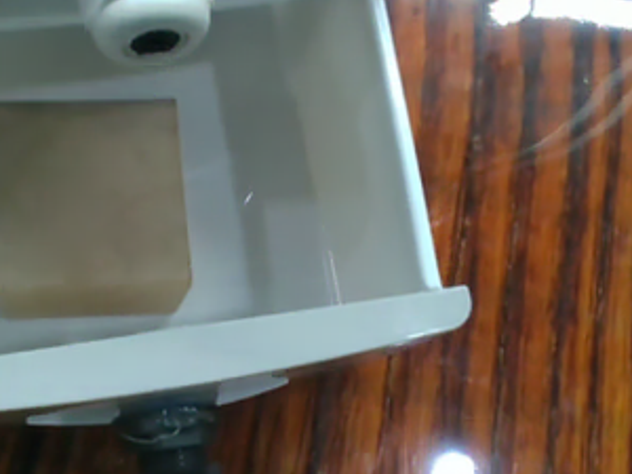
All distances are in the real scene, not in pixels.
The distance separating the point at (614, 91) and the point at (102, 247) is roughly 24 cm.
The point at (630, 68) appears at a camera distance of 41 cm.
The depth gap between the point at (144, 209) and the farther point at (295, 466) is 9 cm.
